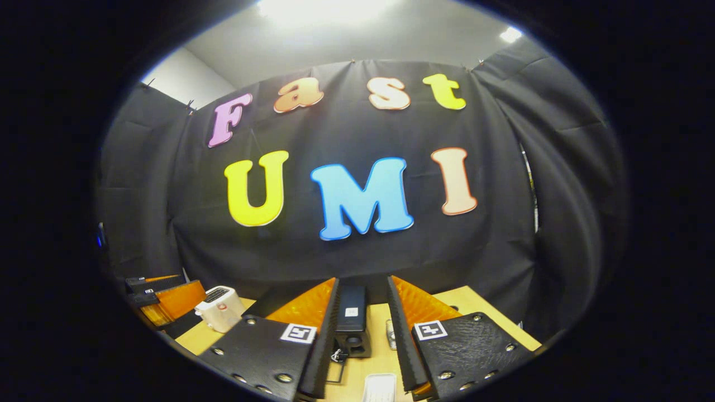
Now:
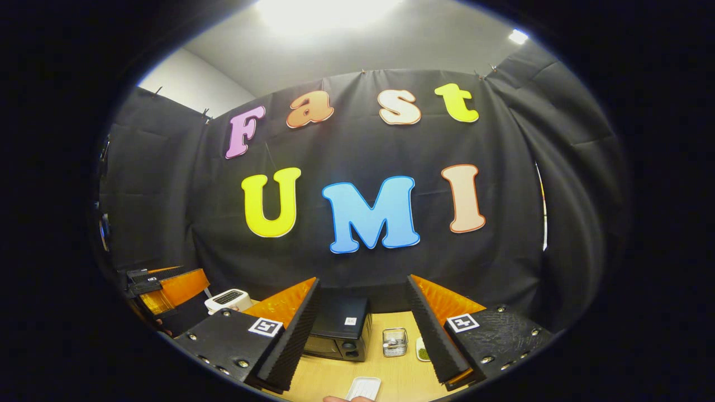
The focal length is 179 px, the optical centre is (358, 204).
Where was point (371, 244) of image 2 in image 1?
[363, 229]
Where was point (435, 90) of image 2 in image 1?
[424, 79]
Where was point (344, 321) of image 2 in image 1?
[344, 313]
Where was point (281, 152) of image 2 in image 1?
[268, 136]
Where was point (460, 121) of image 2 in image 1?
[447, 108]
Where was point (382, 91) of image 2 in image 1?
[371, 78]
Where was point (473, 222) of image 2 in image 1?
[465, 204]
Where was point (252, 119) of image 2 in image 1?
[238, 107]
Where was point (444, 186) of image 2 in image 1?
[435, 168]
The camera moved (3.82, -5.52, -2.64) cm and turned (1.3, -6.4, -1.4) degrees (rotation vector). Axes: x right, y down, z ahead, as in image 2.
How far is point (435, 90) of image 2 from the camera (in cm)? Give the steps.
In image 1: (424, 79)
Lens distortion: too large to triangulate
Depth by eye ≈ 61.8 cm
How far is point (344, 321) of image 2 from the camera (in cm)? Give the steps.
In image 1: (344, 313)
Lens distortion: too large to triangulate
Depth by eye ≈ 39.1 cm
